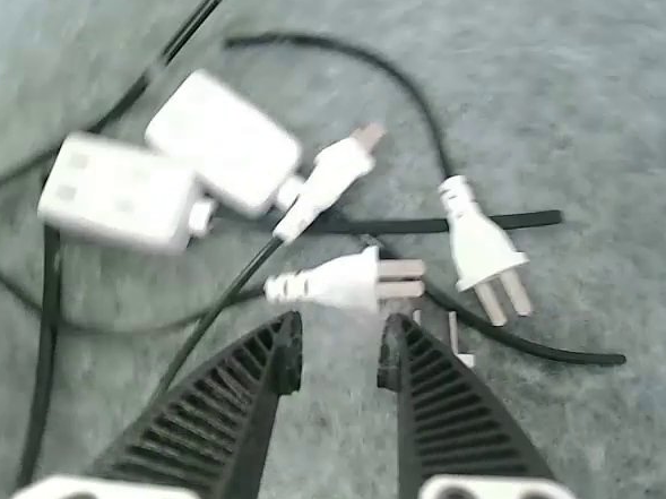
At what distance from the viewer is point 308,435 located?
0.565ft

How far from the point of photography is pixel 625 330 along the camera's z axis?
0.18 m

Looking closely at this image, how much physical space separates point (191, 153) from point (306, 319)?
0.235ft

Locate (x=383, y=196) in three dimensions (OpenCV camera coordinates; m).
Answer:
(0.020, -0.020, 0.195)

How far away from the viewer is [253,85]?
0.692 ft

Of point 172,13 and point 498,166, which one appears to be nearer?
point 498,166

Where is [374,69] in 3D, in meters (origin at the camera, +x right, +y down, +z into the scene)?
(0.017, -0.074, 0.211)

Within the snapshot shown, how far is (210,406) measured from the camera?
0.10 meters

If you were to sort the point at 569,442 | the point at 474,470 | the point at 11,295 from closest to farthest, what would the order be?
the point at 474,470
the point at 569,442
the point at 11,295

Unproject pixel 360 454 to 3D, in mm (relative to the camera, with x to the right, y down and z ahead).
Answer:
(9, 68, 170)

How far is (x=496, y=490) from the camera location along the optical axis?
0.237 ft

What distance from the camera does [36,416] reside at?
0.18m

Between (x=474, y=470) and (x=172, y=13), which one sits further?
(x=172, y=13)

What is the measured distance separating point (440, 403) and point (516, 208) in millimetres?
118

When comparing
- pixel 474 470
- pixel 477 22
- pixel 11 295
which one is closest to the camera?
pixel 474 470

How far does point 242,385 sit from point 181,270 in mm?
96

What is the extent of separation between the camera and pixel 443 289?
0.18m

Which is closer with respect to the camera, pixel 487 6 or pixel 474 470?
pixel 474 470

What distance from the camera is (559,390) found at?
173mm

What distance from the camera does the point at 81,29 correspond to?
22.1 centimetres

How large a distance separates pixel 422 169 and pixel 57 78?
15.5 cm

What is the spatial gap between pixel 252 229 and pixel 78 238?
0.214 ft

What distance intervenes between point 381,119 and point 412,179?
29mm
